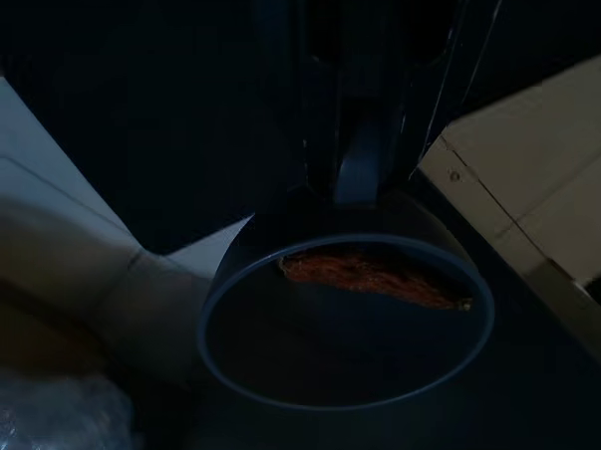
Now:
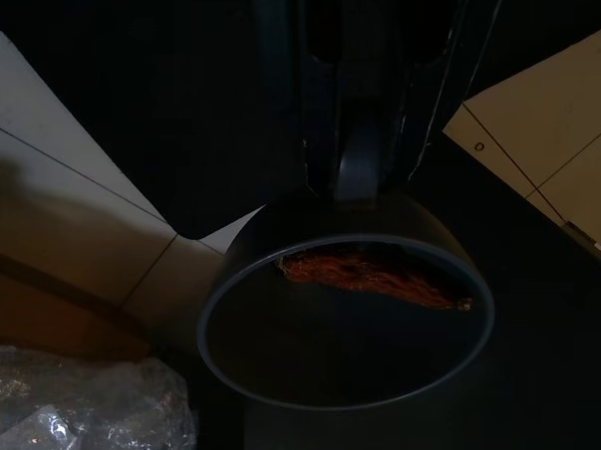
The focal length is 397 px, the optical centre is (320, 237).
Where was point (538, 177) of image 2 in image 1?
[517, 210]
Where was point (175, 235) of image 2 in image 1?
[141, 249]
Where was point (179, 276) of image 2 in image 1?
[145, 292]
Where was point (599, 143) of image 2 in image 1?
[580, 178]
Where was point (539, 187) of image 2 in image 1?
[518, 220]
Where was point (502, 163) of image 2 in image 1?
[479, 193]
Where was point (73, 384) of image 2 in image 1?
[1, 398]
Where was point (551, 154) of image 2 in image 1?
[530, 187]
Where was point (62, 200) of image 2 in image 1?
[27, 208]
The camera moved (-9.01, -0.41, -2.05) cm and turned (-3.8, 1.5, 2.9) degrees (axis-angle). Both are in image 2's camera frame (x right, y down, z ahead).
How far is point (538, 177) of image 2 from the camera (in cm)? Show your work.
Same point in image 1: (517, 210)
Lens distortion: small
Corrected for the turn = (517, 210) rotated by (3.8, -1.5, -2.9) degrees = (503, 174)
Parallax in x = 503 − 538 = -35 px
Pixels from centre = 503 − 320 = 183 px
Depth = (focal length × move right − pixels from centre × move ahead) ÷ parallax = (397 × (-9.01) − 183 × (-2.05)) ÷ (-35) = (-3576.97 − (-375.15)) ÷ (-35) = -3201.82 ÷ (-35) = 91.5 cm
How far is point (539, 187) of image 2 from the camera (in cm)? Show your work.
Same point in image 1: (518, 220)
Lens distortion: small
Corrected for the turn = (518, 220) rotated by (3.8, -1.5, -2.9) degrees = (505, 184)
Parallax in x = 505 − 539 = -34 px
Pixels from centre = 505 − 320 = 185 px
Depth = (focal length × move right − pixels from centre × move ahead) ÷ parallax = (397 × (-9.01) − 185 × (-2.05)) ÷ (-34) = (-3576.97 − (-379.25)) ÷ (-34) = -3197.72 ÷ (-34) = 94.1 cm
